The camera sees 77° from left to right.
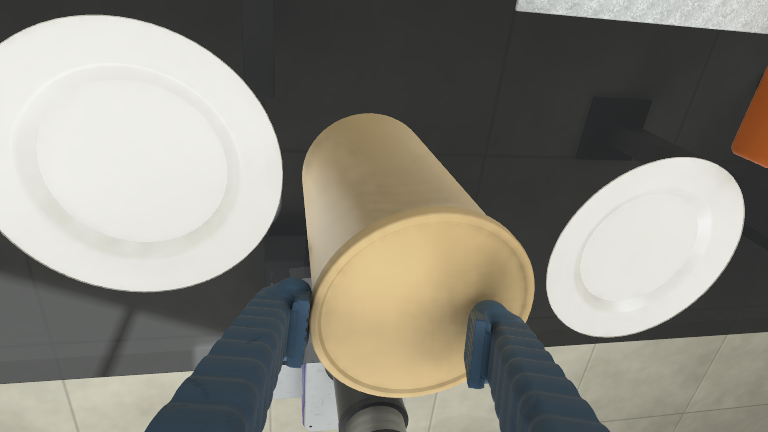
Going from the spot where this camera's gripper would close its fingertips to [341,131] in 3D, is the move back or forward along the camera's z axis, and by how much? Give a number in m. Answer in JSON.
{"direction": "forward", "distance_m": 0.129}

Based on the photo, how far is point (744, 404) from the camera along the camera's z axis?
2.21 m

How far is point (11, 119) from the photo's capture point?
38.9cm

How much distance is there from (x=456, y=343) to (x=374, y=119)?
0.713 ft

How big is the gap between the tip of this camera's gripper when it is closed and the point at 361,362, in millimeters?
32

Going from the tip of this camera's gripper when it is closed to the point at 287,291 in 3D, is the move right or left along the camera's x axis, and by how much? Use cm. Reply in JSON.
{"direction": "left", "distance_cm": 5.9}

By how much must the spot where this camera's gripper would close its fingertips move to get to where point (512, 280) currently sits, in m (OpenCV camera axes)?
(0.078, -0.029, 0.006)

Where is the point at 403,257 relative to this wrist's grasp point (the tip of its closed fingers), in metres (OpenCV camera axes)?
(0.008, -0.046, -0.020)

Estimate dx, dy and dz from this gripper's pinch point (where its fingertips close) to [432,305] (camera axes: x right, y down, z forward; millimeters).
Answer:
(27, -14, 2)

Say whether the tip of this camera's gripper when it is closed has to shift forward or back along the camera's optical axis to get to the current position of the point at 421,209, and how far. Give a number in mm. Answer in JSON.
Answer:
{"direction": "back", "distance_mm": 27}

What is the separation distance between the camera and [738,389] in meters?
2.14

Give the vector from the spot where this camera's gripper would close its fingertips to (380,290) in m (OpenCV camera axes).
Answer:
(-0.005, -0.026, -0.012)

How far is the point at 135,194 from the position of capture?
44.8 centimetres

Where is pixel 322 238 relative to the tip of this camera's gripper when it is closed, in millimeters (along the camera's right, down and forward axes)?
(-43, -55, 18)

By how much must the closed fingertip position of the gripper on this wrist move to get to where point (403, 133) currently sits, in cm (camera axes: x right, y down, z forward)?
(1.4, -14.1, 12.1)

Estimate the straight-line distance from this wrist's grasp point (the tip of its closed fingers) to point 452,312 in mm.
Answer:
42

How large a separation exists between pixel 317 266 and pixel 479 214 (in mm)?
106

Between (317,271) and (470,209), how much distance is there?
10.2 centimetres

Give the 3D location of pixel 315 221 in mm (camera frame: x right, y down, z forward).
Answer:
(-49, 4, 344)

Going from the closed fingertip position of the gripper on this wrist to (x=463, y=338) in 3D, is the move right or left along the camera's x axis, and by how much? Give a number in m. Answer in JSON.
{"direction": "right", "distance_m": 0.050}
